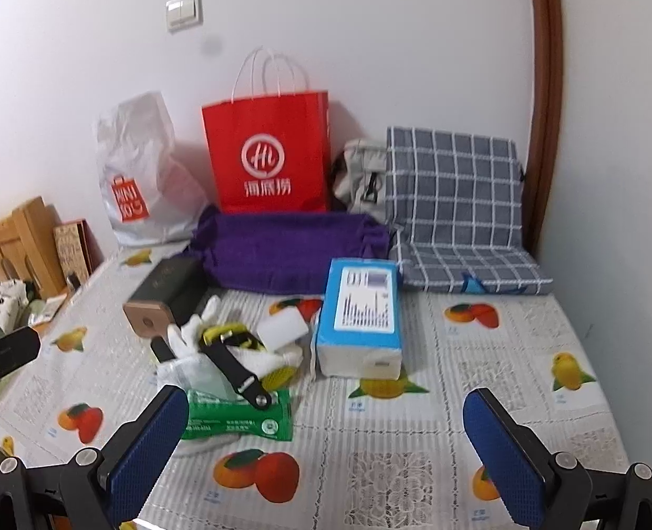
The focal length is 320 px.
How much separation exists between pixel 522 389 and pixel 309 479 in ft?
0.854

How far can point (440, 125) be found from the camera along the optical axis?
644mm

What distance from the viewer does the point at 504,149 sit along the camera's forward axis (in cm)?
52.5

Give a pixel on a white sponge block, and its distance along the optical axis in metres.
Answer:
(281, 330), 0.340 metres

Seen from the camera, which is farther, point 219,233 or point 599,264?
point 219,233

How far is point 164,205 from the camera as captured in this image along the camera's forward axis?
582 millimetres

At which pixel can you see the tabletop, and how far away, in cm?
(425,444), 27.0 cm

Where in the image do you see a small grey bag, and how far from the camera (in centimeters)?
[364, 180], 61.7 centimeters

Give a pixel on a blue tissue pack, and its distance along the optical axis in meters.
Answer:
(362, 316), 0.350 meters

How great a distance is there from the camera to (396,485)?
236 mm

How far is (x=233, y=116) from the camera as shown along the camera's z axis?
21.82 inches

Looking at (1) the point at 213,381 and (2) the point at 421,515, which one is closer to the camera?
(2) the point at 421,515

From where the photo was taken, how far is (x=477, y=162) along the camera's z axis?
534mm

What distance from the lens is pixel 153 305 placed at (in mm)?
379

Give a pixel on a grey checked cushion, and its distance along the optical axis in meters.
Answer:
[457, 206], 0.547 meters

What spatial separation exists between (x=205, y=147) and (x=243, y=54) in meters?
0.241

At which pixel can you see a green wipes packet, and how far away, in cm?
(240,413), 29.3 cm

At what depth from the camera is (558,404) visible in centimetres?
28.1

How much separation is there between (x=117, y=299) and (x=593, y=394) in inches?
29.67

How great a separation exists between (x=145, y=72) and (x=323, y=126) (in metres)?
0.483

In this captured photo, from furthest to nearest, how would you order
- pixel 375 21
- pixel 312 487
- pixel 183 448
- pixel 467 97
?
1. pixel 467 97
2. pixel 375 21
3. pixel 183 448
4. pixel 312 487

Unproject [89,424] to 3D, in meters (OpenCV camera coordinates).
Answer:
(-0.293, 0.186, 0.282)

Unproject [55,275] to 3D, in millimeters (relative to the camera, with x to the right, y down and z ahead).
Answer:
(-933, 7, 830)
